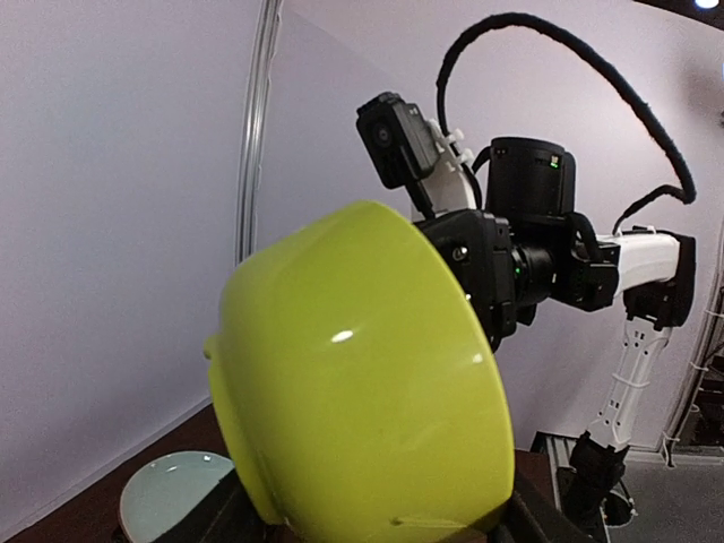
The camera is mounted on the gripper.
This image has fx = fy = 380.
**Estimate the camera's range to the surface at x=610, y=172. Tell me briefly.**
Seen from the camera, the surface at x=610, y=172 lies at a depth of 59.4 cm.

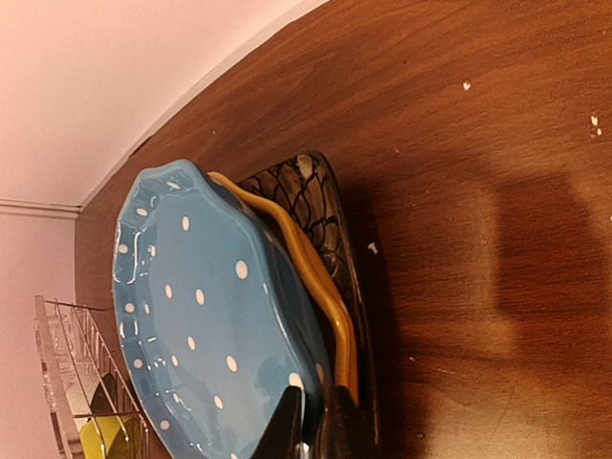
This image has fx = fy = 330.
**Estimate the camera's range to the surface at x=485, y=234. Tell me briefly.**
Seen from the camera, the surface at x=485, y=234 lies at a depth of 11.6 cm.

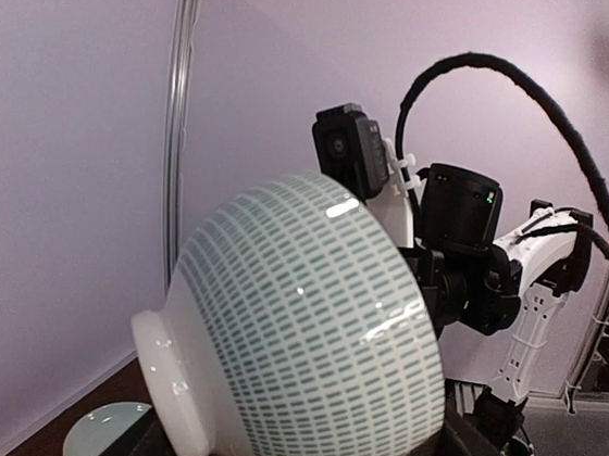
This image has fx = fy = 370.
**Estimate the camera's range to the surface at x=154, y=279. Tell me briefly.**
Seen from the camera, the surface at x=154, y=279 lies at a depth of 83.8 cm.

